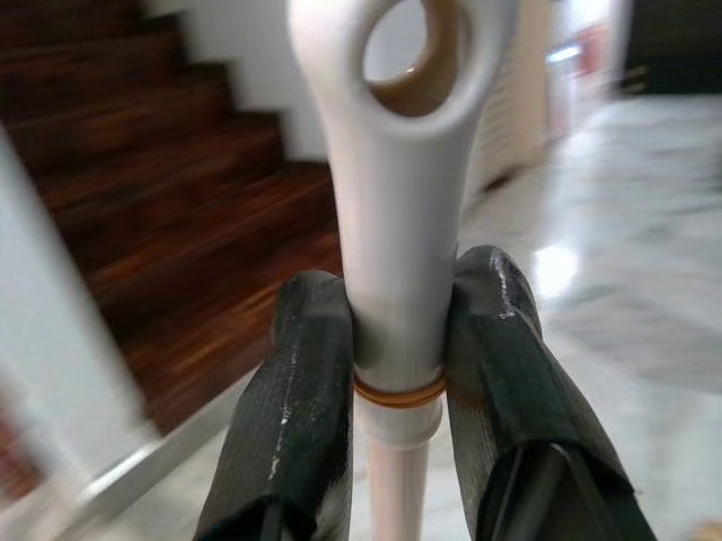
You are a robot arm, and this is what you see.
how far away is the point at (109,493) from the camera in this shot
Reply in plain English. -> The point at (109,493) is at a depth of 35.9 inches.
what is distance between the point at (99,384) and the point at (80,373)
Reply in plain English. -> The straight-line distance between the point at (99,384) and the point at (80,373) is 1.6 inches.
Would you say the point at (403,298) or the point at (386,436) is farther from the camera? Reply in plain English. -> Of the point at (403,298) and the point at (386,436), the more remote from the camera is the point at (386,436).
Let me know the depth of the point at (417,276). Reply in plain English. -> The camera is separated from the point at (417,276) by 3.0 inches.
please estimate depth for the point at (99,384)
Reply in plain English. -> The distance between the lens and the point at (99,384) is 34.0 inches.
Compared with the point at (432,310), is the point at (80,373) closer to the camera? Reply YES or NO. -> NO
